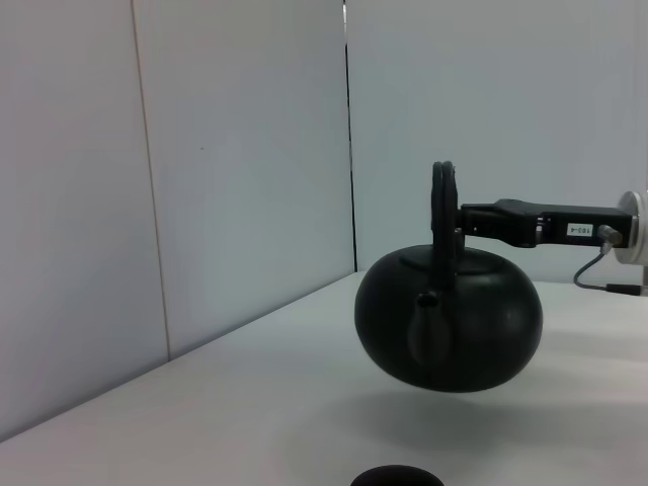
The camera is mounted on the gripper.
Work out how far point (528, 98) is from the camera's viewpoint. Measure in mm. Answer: The camera is 805mm from point (528, 98).
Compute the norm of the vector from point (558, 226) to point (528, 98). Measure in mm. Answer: Around 428mm, point to point.
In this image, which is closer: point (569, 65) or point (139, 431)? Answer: Point (139, 431), by the look of it.
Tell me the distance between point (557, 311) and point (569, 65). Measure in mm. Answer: 310mm or so.
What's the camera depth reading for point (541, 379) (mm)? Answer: 521mm.
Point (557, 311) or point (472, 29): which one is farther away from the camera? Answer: I think point (472, 29).
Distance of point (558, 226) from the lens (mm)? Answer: About 431mm from the camera.
